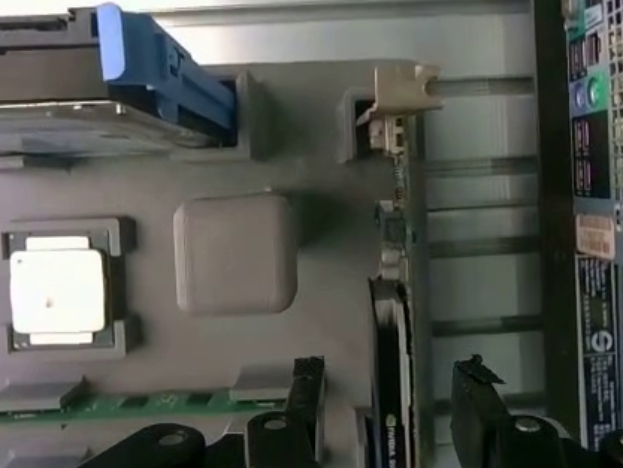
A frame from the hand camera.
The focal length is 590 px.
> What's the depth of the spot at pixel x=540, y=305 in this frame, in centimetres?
About 29.0 cm.
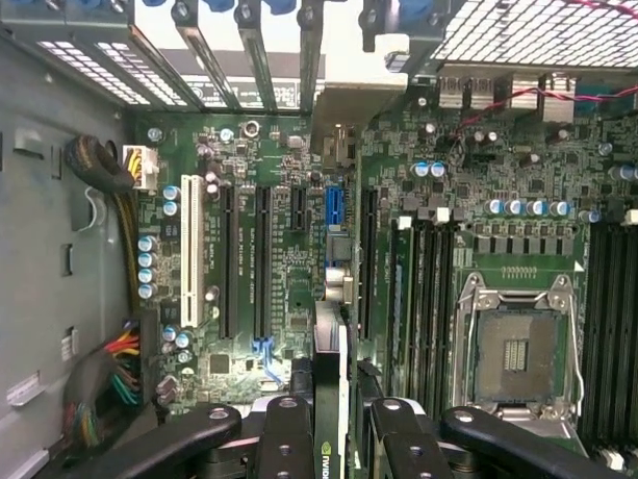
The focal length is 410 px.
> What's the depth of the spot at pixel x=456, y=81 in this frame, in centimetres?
About 22.8 cm.
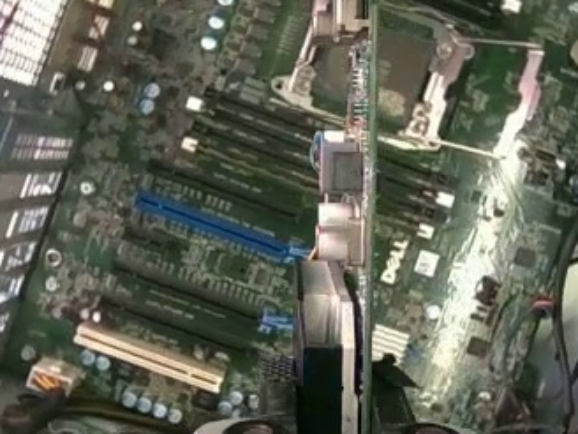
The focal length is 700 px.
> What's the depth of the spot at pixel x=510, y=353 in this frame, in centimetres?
About 40.6 cm.
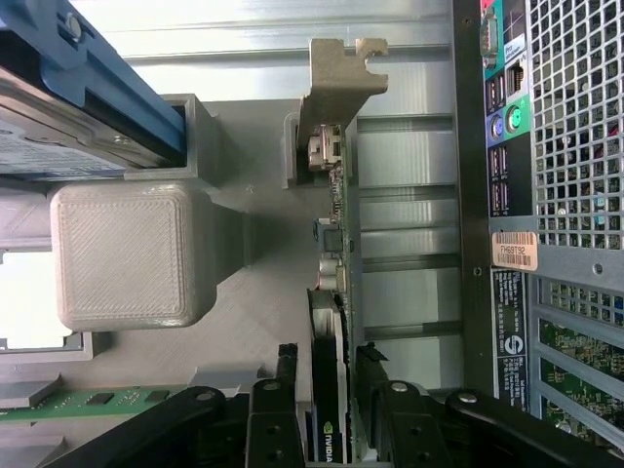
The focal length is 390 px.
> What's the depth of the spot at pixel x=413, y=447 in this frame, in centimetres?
About 7.7 cm.
